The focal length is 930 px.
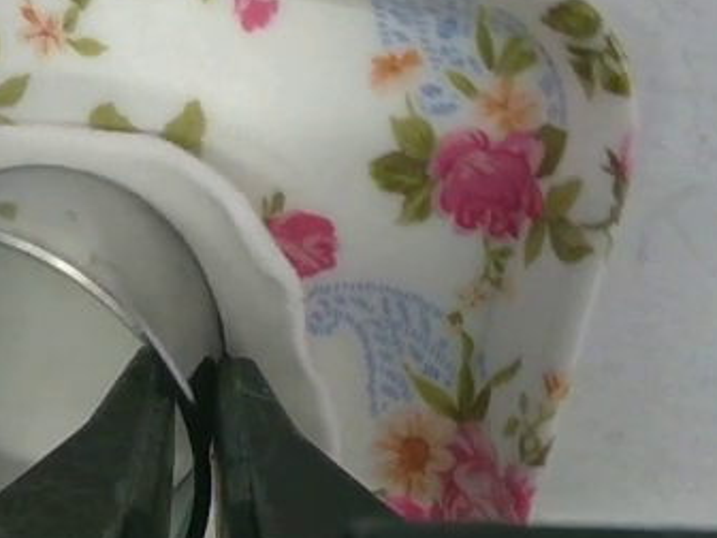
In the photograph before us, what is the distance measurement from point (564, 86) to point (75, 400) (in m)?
0.093

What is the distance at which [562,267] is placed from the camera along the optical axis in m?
0.146

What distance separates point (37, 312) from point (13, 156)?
0.086ft

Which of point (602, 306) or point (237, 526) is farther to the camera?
point (602, 306)

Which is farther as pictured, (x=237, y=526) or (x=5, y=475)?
(x=5, y=475)

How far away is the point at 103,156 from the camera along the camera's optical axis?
0.144m

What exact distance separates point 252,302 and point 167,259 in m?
0.015

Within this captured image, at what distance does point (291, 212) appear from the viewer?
146mm

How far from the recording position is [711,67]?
0.138 metres

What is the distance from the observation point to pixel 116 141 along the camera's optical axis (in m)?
0.143

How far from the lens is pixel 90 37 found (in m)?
0.138

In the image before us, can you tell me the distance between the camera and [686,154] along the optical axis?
5.61 inches

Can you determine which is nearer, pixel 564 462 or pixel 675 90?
pixel 675 90

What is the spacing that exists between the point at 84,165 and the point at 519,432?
8.1 cm

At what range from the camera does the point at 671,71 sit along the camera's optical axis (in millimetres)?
138

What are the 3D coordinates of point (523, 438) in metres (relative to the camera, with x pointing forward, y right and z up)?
(0.152, 0.025, -0.027)

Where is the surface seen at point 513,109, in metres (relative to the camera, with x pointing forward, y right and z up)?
(0.140, 0.022, 0.023)
